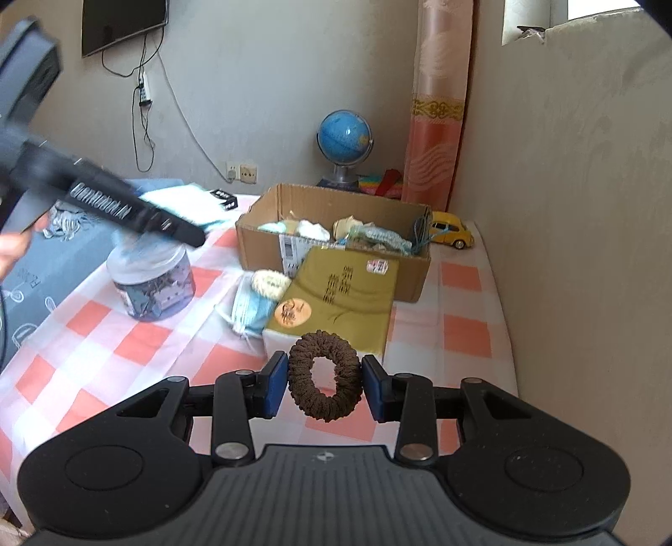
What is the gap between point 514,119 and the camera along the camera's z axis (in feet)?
1.183

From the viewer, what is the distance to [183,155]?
4.637 ft

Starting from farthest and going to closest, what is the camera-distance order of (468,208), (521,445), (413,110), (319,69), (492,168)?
(319,69) → (413,110) → (468,208) → (492,168) → (521,445)

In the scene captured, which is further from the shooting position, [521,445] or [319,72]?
[319,72]

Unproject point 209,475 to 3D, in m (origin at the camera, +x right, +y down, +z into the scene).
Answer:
(-0.022, 0.036, 0.049)

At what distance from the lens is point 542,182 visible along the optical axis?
0.278 m

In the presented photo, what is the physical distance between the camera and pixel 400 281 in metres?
0.335

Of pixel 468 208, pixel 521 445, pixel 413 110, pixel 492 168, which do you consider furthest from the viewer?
pixel 413 110

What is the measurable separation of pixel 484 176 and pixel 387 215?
10.67 inches

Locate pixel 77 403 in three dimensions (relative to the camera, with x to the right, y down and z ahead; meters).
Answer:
(-0.241, 0.114, 0.217)

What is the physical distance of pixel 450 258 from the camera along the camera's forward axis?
434 mm

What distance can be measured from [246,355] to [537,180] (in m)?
0.376

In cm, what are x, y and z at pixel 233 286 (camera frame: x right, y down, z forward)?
(-11.1, -0.1, 36.8)

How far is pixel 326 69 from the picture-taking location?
104.3cm

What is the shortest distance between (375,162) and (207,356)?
117.7cm

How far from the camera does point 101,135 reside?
1401mm

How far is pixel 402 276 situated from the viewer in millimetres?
331

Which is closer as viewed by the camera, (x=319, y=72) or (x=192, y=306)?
(x=192, y=306)

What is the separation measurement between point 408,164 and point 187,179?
120.6 centimetres

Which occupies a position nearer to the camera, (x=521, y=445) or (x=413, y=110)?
(x=521, y=445)

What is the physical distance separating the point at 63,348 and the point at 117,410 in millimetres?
334

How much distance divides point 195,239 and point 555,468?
19.9 cm

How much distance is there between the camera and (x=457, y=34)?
56.2cm
